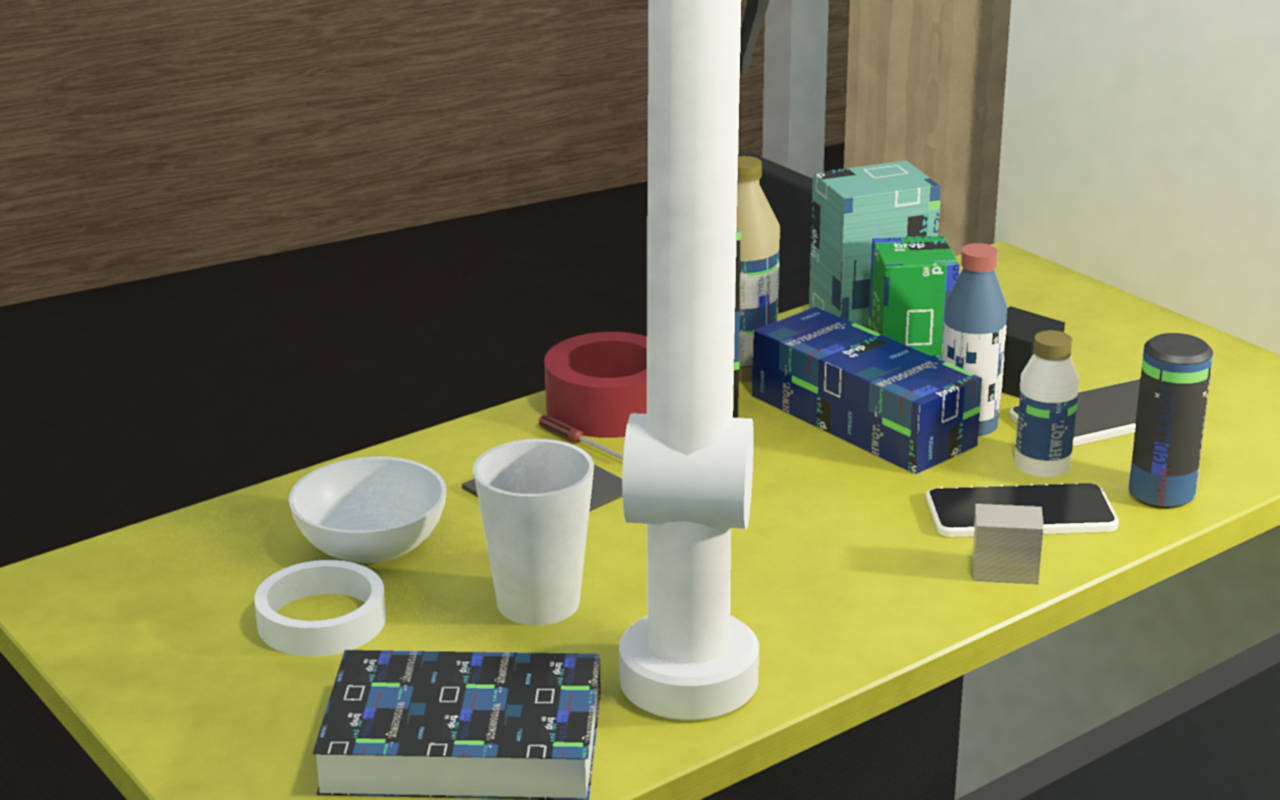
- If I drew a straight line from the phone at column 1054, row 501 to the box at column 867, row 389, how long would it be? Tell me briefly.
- Around 0.2 m, point to point.
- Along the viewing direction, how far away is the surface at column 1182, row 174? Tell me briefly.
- That's 2.0 m.
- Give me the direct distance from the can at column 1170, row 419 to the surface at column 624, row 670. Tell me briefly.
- I get 0.5 m.
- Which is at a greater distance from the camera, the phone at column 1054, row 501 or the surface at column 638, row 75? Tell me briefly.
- The surface at column 638, row 75 sits farther back.
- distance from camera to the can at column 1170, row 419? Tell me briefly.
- Approximately 1.6 m.
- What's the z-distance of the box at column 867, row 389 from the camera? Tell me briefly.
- It's about 1.7 m away.
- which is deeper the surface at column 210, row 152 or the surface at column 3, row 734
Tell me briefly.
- The surface at column 210, row 152 is deeper.
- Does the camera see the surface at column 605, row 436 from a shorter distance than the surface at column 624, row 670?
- No.
